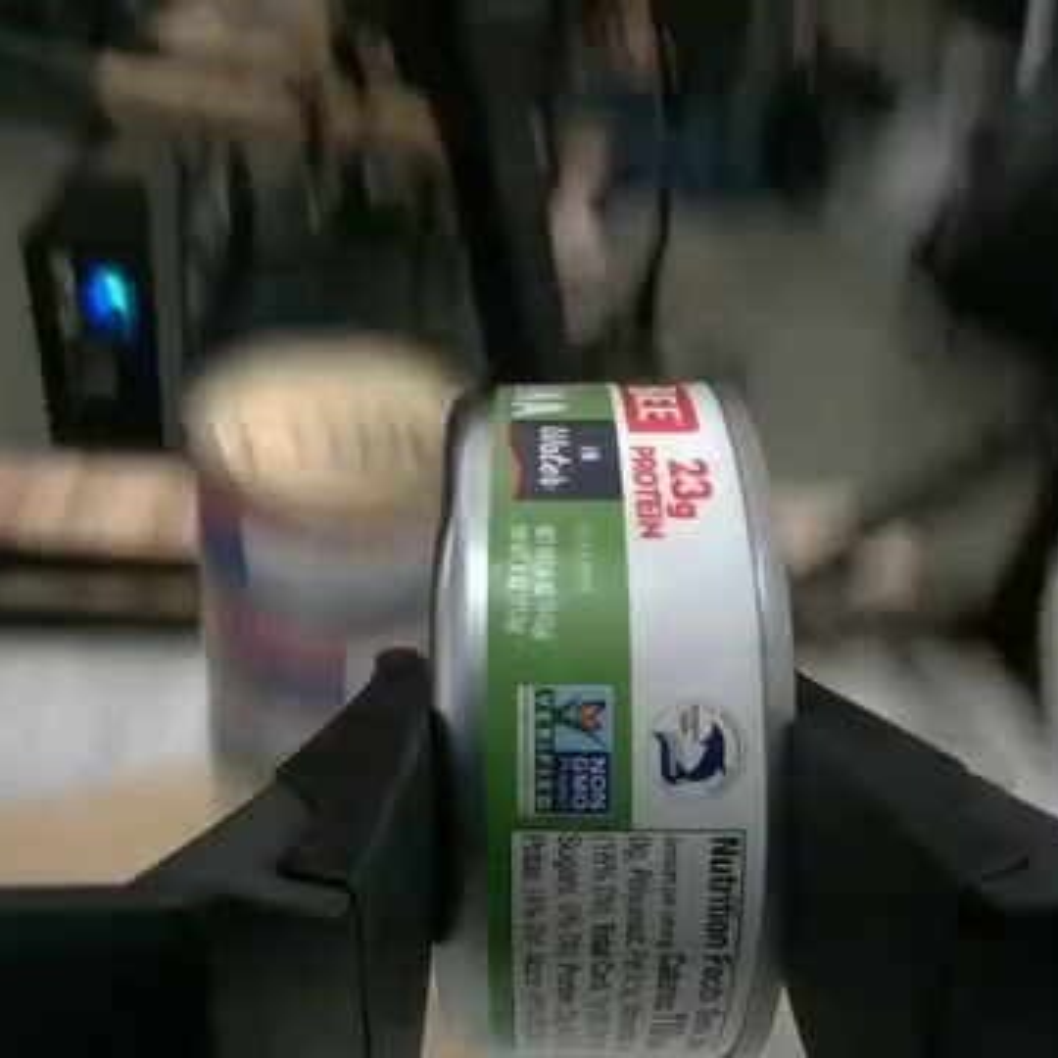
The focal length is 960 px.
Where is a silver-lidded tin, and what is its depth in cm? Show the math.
Pixel: (615, 650)
Endpoints: (442, 720), (789, 720)
Size in pixels = 789 − 442 = 347 px
Physical size ≈ 3.1 cm
Distance = focal length × physical size / size in pixels = 960 × 3.1 / 347 = 8.6 cm
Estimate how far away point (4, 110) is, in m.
3.311
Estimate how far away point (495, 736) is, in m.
0.084
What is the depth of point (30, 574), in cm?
58.5
